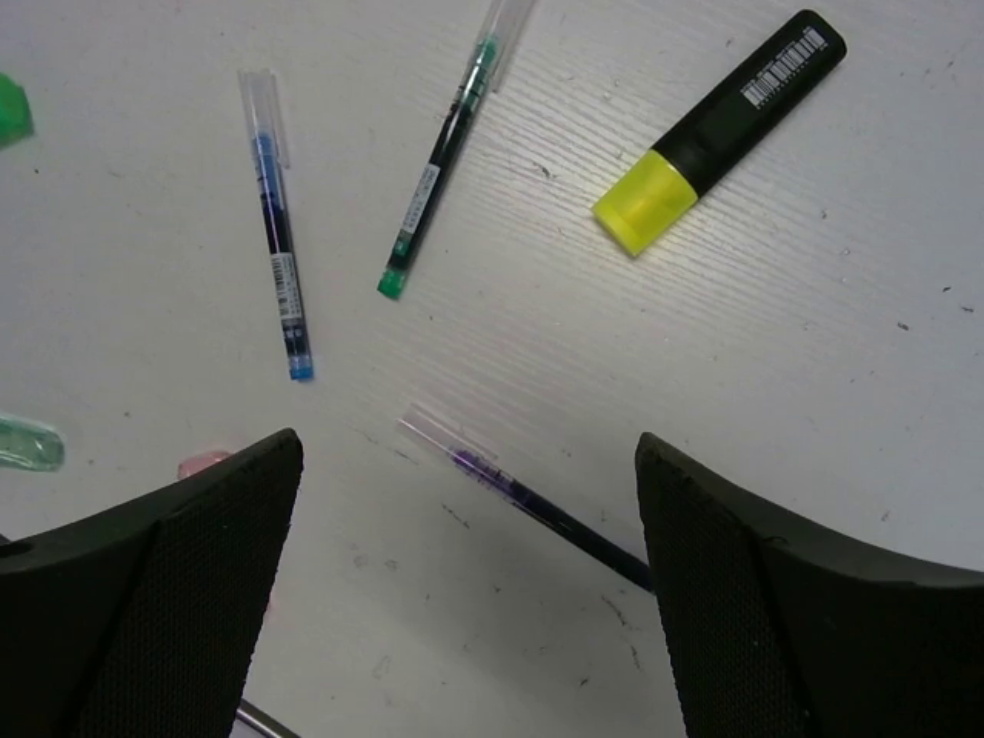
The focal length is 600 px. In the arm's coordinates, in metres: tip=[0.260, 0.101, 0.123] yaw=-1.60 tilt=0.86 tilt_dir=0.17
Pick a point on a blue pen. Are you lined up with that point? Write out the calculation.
Blue pen: at (277, 231)
Spot straight below the gripper: (535, 404)
Offset right in the image ≈ -0.117 m
Offset up in the image ≈ 0.075 m
Image right, in the arm's axes = (cos(yaw), sin(yaw)) = (cos(-1.60), sin(-1.60)) = (-0.029, -1.000)
Image up, in the arm's axes = (-sin(yaw), cos(yaw)) = (1.000, -0.029)
Move = offset right × image right + offset up × image up = -0.117 × (-0.029, -1.000) + 0.075 × (1.000, -0.029) = (0.078, 0.115) m
New position = tip + move = (0.260, 0.101) + (0.078, 0.115) = (0.338, 0.216) m
Distance to move = √(0.078² + 0.115²) = 0.139 m
Lined up (within 0.02 m)? 0.139 ≥ 0.02, so no
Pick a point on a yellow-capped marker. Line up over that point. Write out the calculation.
Yellow-capped marker: at (720, 131)
Spot straight below the gripper: (535, 404)
Offset right in the image ≈ 0.071 m
Offset up in the image ≈ 0.105 m
Image right, in the arm's axes = (cos(yaw), sin(yaw)) = (cos(-1.60), sin(-1.60)) = (-0.029, -1.000)
Image up, in the arm's axes = (-sin(yaw), cos(yaw)) = (1.000, -0.029)
Move = offset right × image right + offset up × image up = 0.071 × (-0.029, -1.000) + 0.105 × (1.000, -0.029) = (0.103, -0.074) m
New position = tip + move = (0.260, 0.101) + (0.103, -0.074) = (0.363, 0.027) m
Distance to move = √(0.103² + (-0.074)²) = 0.127 m
Lined up before moving (within 0.02 m)? 0.127 ≥ 0.02, so no
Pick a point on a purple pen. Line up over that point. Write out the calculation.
Purple pen: at (531, 500)
Spot straight below the gripper: (535, 404)
Offset right in the image ≈ -0.001 m
Offset up in the image ≈ -0.042 m
Image right, in the arm's axes = (cos(yaw), sin(yaw)) = (cos(-1.60), sin(-1.60)) = (-0.029, -1.000)
Image up, in the arm's axes = (-sin(yaw), cos(yaw)) = (1.000, -0.029)
Move = offset right × image right + offset up × image up = -0.001 × (-0.029, -1.000) + (-0.042) × (1.000, -0.029) = (-0.042, 0.002) m
New position = tip + move = (0.260, 0.101) + (-0.042, 0.002) = (0.218, 0.103) m
Distance to move = √((-0.042)² + 0.002²) = 0.042 m
Lined up before moving (within 0.02 m)? 0.042 ≥ 0.02, so no
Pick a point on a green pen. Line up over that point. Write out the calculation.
Green pen: at (438, 162)
Spot straight below the gripper: (535, 404)
Offset right in the image ≈ -0.040 m
Offset up in the image ≈ 0.101 m
Image right, in the arm's axes = (cos(yaw), sin(yaw)) = (cos(-1.60), sin(-1.60)) = (-0.029, -1.000)
Image up, in the arm's axes = (-sin(yaw), cos(yaw)) = (1.000, -0.029)
Move = offset right × image right + offset up × image up = -0.040 × (-0.029, -1.000) + 0.101 × (1.000, -0.029) = (0.102, 0.037) m
New position = tip + move = (0.260, 0.101) + (0.102, 0.037) = (0.362, 0.138) m
Distance to move = √(0.102² + 0.037²) = 0.109 m
Lined up before moving (within 0.02 m)? 0.109 ≥ 0.02, so no
